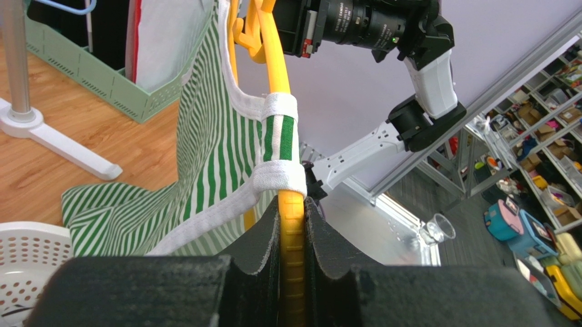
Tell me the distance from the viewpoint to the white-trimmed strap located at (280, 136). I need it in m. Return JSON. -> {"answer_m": 0.131}
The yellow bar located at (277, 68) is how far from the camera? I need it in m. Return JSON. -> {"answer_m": 0.146}
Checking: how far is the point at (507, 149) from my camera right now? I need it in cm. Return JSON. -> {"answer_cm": 255.6}
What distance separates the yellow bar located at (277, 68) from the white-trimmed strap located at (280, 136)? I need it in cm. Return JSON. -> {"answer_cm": 3.9}
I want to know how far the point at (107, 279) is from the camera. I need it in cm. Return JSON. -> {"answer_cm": 3.2}
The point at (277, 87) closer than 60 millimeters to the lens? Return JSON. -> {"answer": false}
